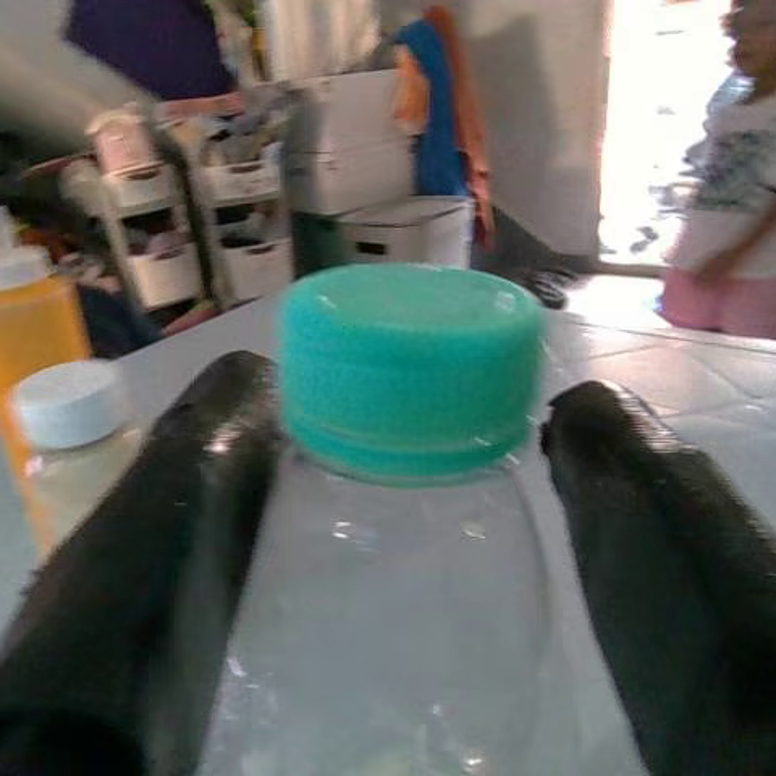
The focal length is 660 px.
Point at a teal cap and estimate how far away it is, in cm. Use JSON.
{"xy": [411, 359], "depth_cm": 6.8}
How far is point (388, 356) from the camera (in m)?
0.07
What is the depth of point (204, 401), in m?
0.08
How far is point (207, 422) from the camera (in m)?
0.07
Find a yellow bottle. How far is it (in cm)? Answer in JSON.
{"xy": [16, 314], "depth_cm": 30.8}
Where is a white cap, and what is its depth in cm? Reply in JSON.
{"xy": [70, 404], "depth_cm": 22.9}
